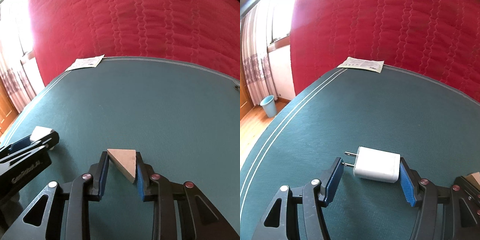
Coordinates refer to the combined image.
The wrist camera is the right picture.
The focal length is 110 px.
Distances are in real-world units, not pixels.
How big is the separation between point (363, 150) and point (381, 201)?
61mm

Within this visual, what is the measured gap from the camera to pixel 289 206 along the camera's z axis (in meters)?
0.046

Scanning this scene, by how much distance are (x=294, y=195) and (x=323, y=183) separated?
2.6 cm

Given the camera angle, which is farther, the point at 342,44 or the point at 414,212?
the point at 342,44

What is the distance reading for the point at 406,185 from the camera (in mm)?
72

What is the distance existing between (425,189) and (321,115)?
0.592ft

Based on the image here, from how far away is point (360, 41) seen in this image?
15.18 inches

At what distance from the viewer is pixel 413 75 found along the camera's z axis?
1.135ft

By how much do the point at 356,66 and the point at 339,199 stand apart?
35.9cm

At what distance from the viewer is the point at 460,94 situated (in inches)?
11.88

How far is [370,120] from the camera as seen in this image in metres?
0.181

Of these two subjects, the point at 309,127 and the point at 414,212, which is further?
the point at 309,127

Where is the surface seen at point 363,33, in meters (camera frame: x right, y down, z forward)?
(0.006, -0.349, 0.362)

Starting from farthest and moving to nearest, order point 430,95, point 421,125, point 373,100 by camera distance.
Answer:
point 430,95
point 373,100
point 421,125

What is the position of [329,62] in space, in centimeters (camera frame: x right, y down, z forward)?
(-15.2, -28.3, 48.8)

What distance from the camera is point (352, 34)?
1.228ft

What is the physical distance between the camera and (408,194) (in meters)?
0.065

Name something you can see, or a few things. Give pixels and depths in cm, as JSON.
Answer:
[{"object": "charger", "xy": [377, 164], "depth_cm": 9.6}, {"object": "green mat", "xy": [388, 111], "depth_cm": 20.0}, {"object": "paper packet", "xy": [362, 63], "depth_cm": 36.8}]
